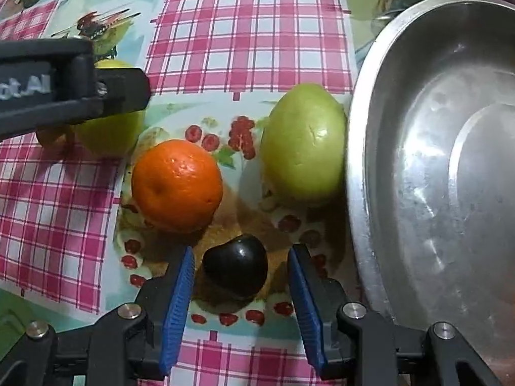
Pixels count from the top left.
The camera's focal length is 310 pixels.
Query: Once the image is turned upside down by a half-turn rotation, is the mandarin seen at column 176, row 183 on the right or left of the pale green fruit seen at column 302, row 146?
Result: Right
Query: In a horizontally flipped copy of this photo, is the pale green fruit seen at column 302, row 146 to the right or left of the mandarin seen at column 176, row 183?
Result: Left
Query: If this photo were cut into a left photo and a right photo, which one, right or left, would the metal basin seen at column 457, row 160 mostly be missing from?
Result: Left
